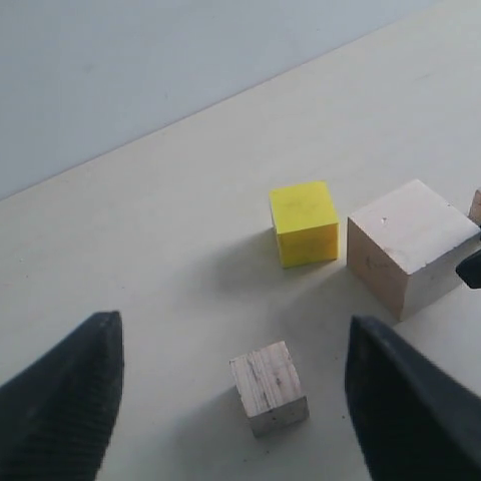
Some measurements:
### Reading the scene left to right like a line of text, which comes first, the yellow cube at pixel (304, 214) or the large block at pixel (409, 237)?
the yellow cube

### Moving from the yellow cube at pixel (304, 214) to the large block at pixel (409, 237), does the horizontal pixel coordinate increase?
yes

